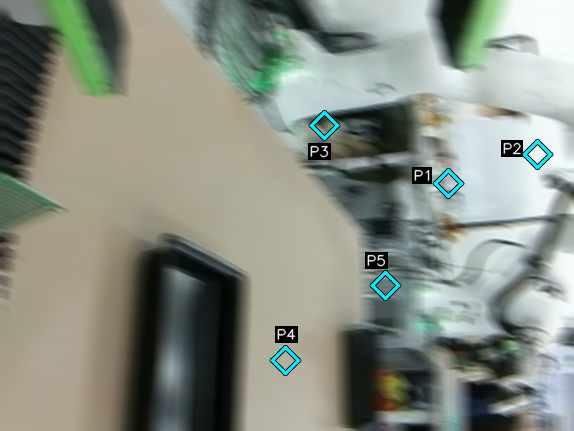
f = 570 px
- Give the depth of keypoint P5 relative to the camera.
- 2.61 m.
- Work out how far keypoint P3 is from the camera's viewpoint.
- 3.31 m.
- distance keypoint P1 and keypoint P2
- 0.54 m.
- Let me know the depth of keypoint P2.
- 2.80 m.
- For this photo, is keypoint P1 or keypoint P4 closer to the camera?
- Keypoint P4.
